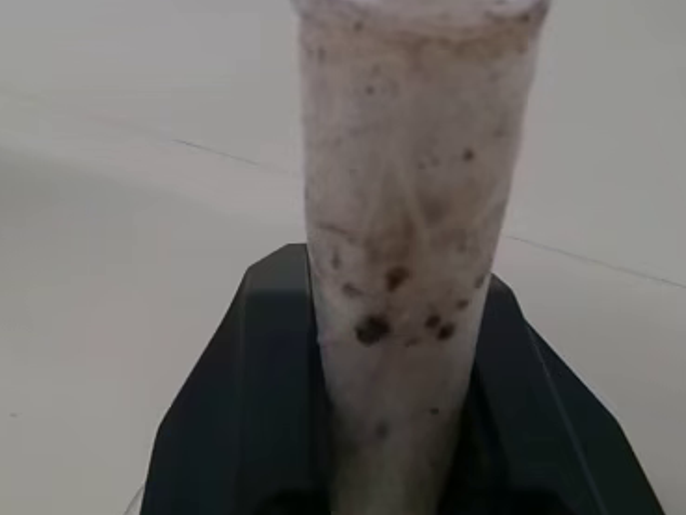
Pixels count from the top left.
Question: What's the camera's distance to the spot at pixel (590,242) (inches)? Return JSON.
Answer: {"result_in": 7.3}

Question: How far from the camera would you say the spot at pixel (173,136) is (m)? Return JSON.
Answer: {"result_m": 0.216}

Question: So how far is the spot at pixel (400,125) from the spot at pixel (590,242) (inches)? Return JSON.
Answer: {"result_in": 5.8}

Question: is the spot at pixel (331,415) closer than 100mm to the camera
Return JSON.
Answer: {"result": true}

